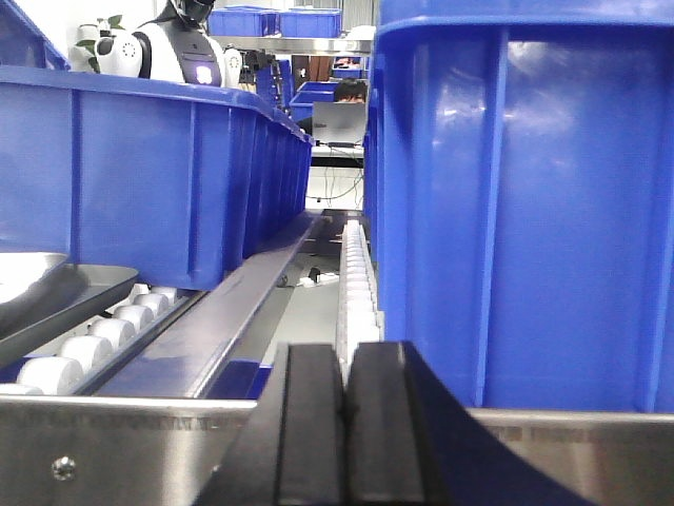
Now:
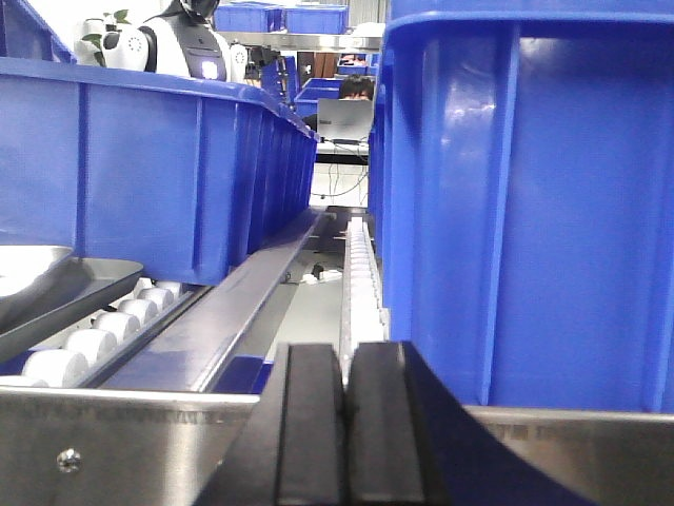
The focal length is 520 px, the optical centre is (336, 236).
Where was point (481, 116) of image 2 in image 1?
[471, 119]
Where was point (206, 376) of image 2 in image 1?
[201, 382]
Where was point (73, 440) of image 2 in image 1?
[67, 447]
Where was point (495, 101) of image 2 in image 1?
[485, 104]
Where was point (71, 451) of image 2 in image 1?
[65, 459]
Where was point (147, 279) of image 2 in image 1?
[143, 285]
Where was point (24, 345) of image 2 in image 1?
[19, 352]
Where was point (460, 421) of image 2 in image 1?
on the gripper
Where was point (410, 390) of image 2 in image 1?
on the gripper
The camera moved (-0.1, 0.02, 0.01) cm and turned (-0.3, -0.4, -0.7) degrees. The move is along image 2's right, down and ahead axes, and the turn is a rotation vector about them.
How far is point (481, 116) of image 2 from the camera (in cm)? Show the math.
Match in image 1: (471, 119)
Lens distortion: small
With the camera's turn undone = (471, 119) rotated by (0.3, 0.4, 0.7) degrees = (476, 118)
Shift in x = 476 - 481 = -5 px, too small to triangulate
Estimated depth ≈ 19.8 cm
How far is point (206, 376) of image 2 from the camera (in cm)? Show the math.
Match in image 1: (201, 382)
Lens distortion: small
With the camera's turn undone = (201, 382) rotated by (0.3, 0.4, 0.7) degrees = (203, 377)
Shift in x = 203 - 206 = -3 px, too small to triangulate
Estimated depth ≈ 24.9 cm
